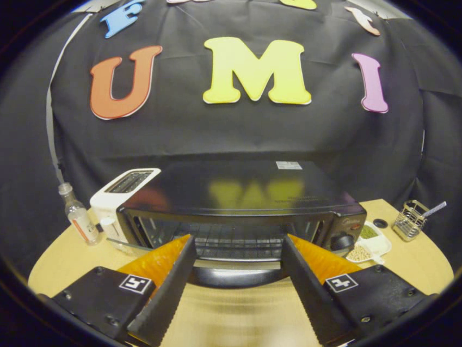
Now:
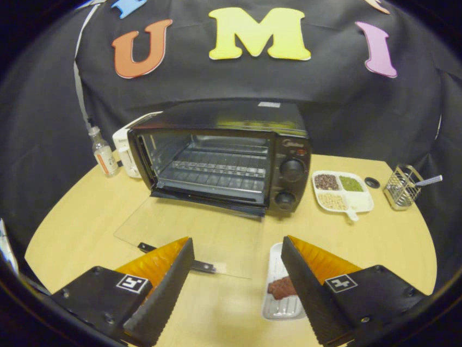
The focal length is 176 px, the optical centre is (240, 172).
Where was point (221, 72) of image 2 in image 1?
[216, 119]
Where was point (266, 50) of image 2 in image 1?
[267, 94]
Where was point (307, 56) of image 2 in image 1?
[308, 99]
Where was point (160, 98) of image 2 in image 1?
[143, 150]
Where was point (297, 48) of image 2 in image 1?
[298, 90]
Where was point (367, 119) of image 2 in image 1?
[363, 161]
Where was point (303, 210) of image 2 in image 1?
hidden
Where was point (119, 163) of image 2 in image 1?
[99, 227]
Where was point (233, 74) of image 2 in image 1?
[230, 122]
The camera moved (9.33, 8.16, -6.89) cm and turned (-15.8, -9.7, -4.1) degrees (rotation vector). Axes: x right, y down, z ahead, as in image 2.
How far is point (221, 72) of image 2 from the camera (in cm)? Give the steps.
In image 1: (216, 119)
Lens distortion: too large to triangulate
Estimated depth ≈ 52.4 cm
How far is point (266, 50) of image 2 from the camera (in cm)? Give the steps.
In image 1: (267, 94)
Lens distortion: too large to triangulate
Estimated depth ≈ 45.7 cm
